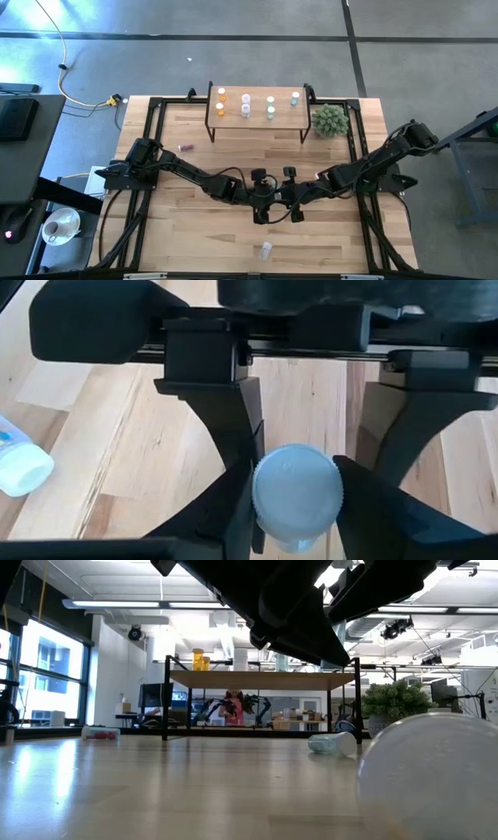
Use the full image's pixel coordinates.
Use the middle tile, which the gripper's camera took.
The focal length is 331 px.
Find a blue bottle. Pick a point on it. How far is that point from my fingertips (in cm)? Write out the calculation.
Where the fingertips would meet: at (296, 470), depth ≈ 10.9 cm
Blue bottle: at (296, 497), depth ≈ 8.8 cm
Forward = object depth − fingertip depth = 8.8 − 10.9 = -2.1 cm
Right of the fingertips ≈ -0.2 cm
Down from the fingertips ≈ 0.4 cm
Straight-line distance = √(forward² + right² + down²) = √((-2.1)² + (-0.2)² + 0.4²) = 2.1 cm
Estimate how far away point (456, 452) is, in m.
0.286
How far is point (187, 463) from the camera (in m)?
0.247
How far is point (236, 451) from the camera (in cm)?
12.2
